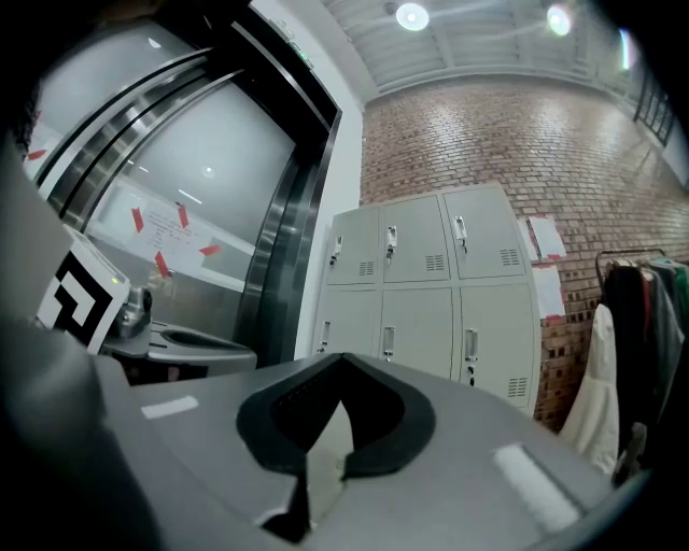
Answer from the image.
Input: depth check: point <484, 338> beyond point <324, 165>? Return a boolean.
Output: false
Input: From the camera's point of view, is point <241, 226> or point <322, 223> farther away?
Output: Point <322, 223> lies farther out.
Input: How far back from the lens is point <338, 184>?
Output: I'd say 43.1 in.
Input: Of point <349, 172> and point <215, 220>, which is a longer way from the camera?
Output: Point <349, 172>.
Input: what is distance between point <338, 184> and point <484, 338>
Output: They're about 47.6 in apart.
